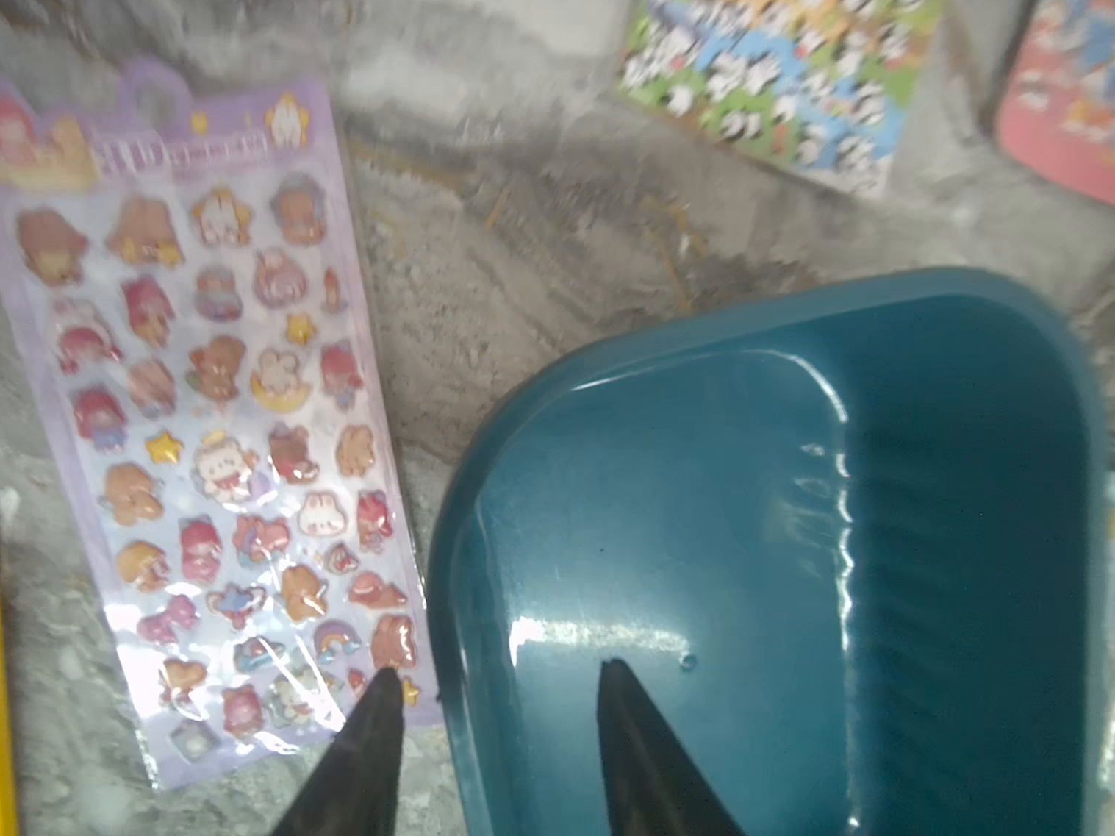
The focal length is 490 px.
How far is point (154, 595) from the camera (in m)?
0.154
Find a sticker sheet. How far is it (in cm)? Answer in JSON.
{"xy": [167, 237], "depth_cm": 14.0}
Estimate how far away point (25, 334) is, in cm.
13.8
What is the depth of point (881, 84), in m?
0.158
